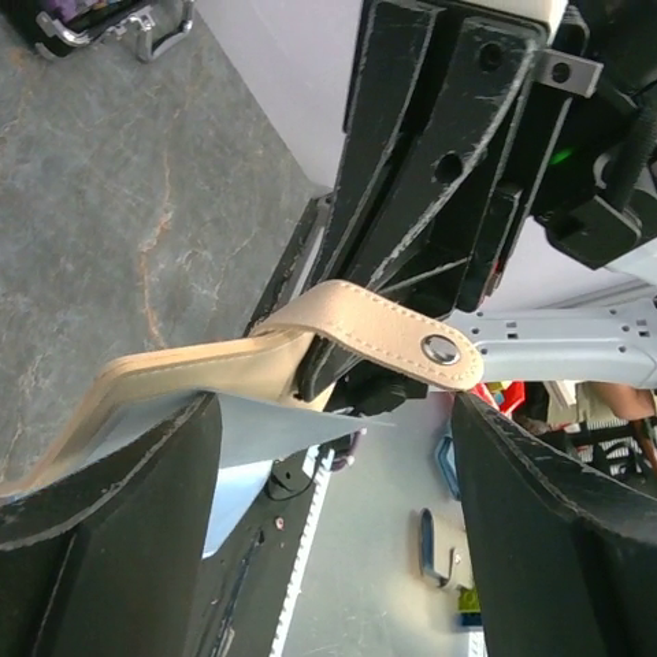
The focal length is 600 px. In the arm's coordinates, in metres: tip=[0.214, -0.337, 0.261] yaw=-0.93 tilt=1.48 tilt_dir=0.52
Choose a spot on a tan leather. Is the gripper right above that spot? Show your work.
Tan leather: pixel (247, 368)
Spot straight below the gripper: (262, 426)
Error right in the picture ≈ -0.019 m
Error up in the picture ≈ 0.006 m
Picture right, in the arm's axes = (cos(yaw), sin(yaw)) = (cos(-0.93), sin(-0.93)) = (0.598, -0.802)
Picture up, in the arm's axes = (-sin(yaw), cos(yaw)) = (0.802, 0.598)
Move = error right · picture right + error up · picture up = -0.019 · (0.598, -0.802) + 0.006 · (0.802, 0.598) = (-0.007, 0.019) m
New position = tip + move = (0.214, -0.337) + (-0.007, 0.019) = (0.207, -0.318) m
Length of the move = √((-0.007)² + 0.019²) = 0.02025 m
Lined up (within 0.02 m)? 0.02025 ≥ 0.02, so no
